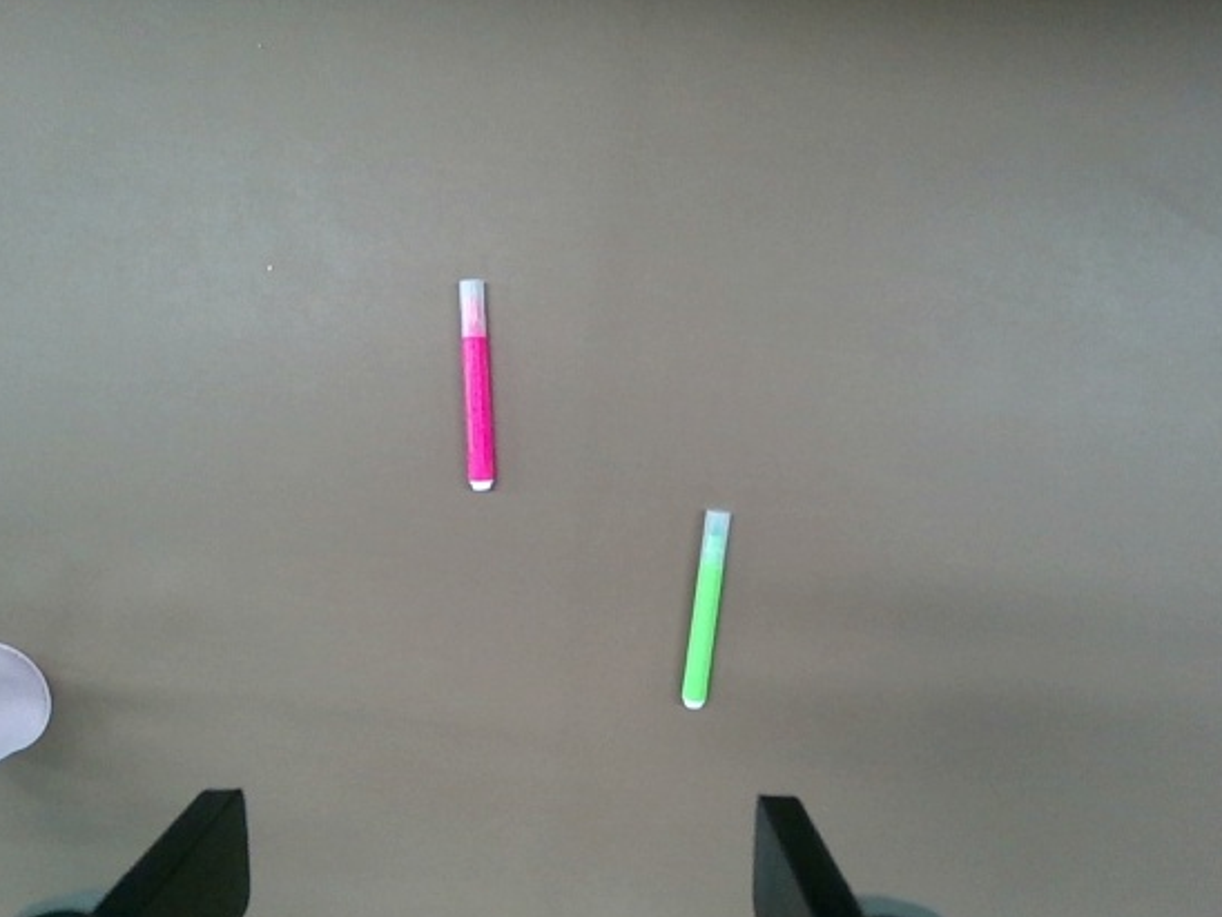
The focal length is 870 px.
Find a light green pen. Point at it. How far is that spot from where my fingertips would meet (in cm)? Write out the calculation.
Where the fingertips would meet: at (510, 817), depth ≈ 16.4 cm
Light green pen: at (719, 520), depth ≈ 55.7 cm
Forward = object depth − fingertip depth = 55.7 − 16.4 = 39.3 cm
Right of the fingertips ≈ 10.8 cm
Down from the fingertips ≈ -4.8 cm
Straight-line distance = √(forward² + right² + down²) = √(39.3² + 10.8² + (-4.8)²) = 41.0 cm
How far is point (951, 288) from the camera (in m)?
0.53
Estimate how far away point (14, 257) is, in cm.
56.6
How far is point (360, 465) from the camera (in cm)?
57.1
